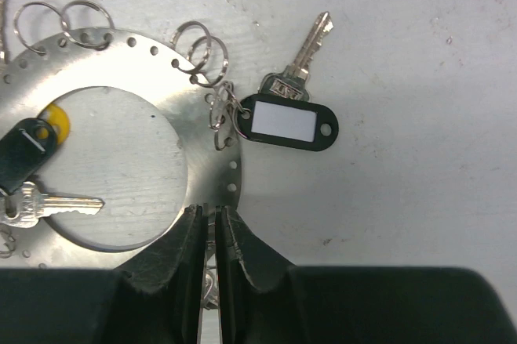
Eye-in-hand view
Prompt: Forward gap along the gripper's axis between gripper tips and the black-tagged key located at (20, 153)? In centimeters, please.
Response: 3.3 centimetres

Prompt: What's the horizontal offset of the black-tagged key located at (20, 153) from the tool tip in this view? In centimeters, please.
Response: 9.6 centimetres left

Prompt: Would the gripper have to move left or right to meet the silver key located at (282, 84)?
Response: Right

Prompt: Please tell me the depth of the silver key located at (282, 84) as seen from the camera. In centimeters, please.
Response: 16.0 centimetres

